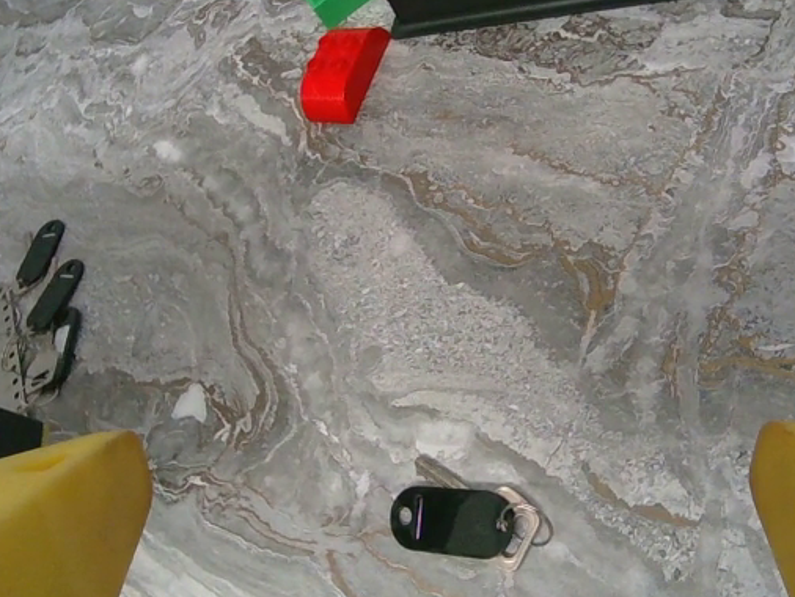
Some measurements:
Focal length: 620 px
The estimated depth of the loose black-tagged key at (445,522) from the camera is 8.7 inches.
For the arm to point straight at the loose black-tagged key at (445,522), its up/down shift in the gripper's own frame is 4.7 inches down.
